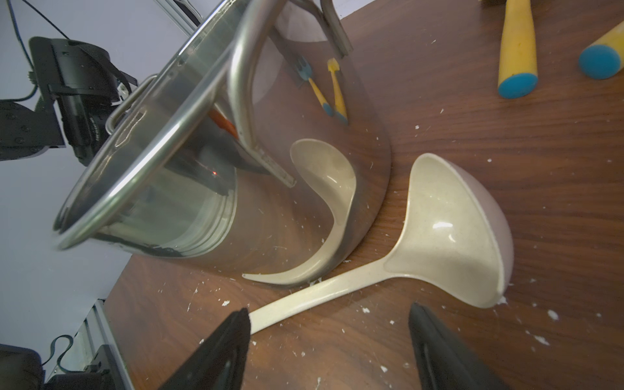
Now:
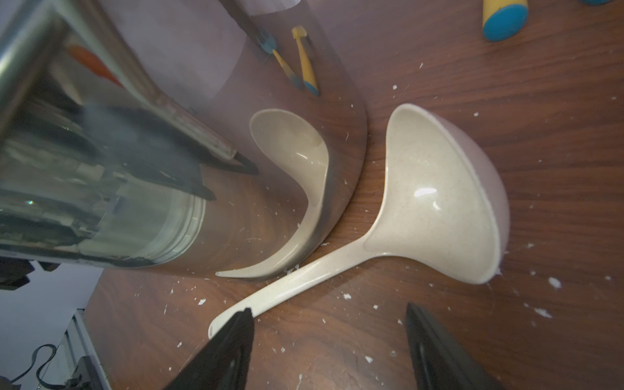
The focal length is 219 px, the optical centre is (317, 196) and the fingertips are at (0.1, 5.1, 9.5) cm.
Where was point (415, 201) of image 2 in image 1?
[432, 232]
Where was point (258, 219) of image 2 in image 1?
[285, 229]
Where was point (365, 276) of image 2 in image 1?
[383, 294]
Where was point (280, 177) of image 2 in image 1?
[309, 194]
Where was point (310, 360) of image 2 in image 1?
[328, 365]
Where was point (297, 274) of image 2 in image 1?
[320, 286]
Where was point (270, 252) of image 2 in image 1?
[295, 262]
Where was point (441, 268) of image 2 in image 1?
[453, 292]
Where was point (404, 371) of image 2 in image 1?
[416, 382]
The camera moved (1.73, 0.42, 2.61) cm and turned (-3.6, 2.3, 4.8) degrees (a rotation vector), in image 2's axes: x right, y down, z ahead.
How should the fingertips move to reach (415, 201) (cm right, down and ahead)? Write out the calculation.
Same point in image 1: (432, 232)
Lens distortion: small
Corrected for the turn = (432, 232) rotated by (3.6, -2.3, -4.8) degrees = (422, 208)
Disparity in x = 422 − 415 = 7 px, too small to triangulate
Depth ≈ 13.6 cm
Right of the camera = (x − centre x) × depth ÷ focal length = (415 − 317) × 13.6 ÷ 219 = 6.1 cm
Down from the camera = (y − centre y) × depth ÷ focal length = (201 − 196) × 13.6 ÷ 219 = 0.3 cm
Offset = (right, down, depth) − fingertips = (6.1, 0.3, 13.6) − (0.1, 5.1, 9.5) = (6.0, -4.8, 4.1) cm
Would closing now pinch that exact spot? no
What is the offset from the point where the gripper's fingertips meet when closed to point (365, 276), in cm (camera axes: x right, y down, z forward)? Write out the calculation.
Same point in image 1: (383, 294)
Lens distortion: small
Corrected for the turn = (383, 294) rotated by (3.6, -2.3, -4.8) degrees = (379, 272)
Disparity in x = 379 − 365 = 14 px
Pixels from centre = 379 − 317 = 62 px
Depth = (focal length × move right − pixels from centre × move ahead) ÷ disparity = (219 × 1.73 − 62 × 2.61) ÷ 14 = (378.87 − 161.82) ÷ 14 = 217.05 ÷ 14 = 15.5 cm
Right of the camera ≈ 3.4 cm
Down from the camera ≈ 5.3 cm
Offset = (right, down, depth) − fingertips = (3.4, 5.3, 15.5) − (0.1, 5.1, 9.5) = (3.3, 0.2, 6.0) cm
Would closing now pinch that exact spot? no
